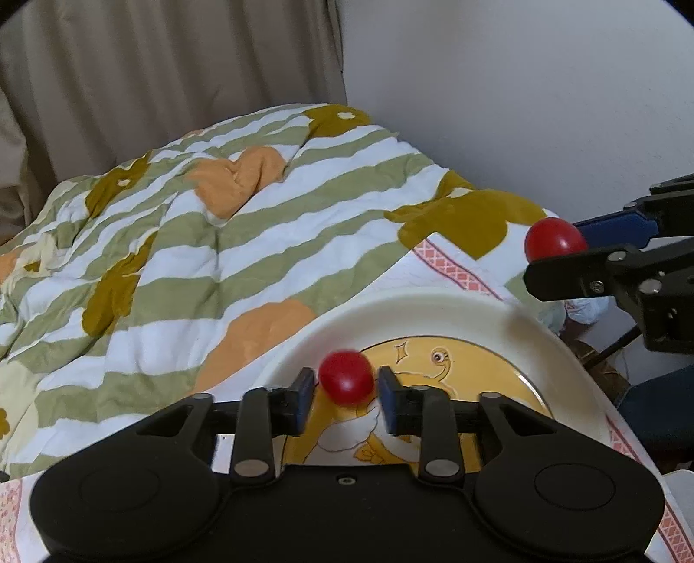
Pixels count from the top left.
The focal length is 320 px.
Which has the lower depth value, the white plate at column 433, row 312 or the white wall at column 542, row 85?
the white plate

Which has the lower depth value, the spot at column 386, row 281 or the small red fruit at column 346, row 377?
the small red fruit at column 346, row 377

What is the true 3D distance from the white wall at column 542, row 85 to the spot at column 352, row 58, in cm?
68.0 cm

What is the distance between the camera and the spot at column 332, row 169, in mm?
630 mm

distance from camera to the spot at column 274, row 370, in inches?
6.3 in

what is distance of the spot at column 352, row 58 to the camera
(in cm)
86.1 cm

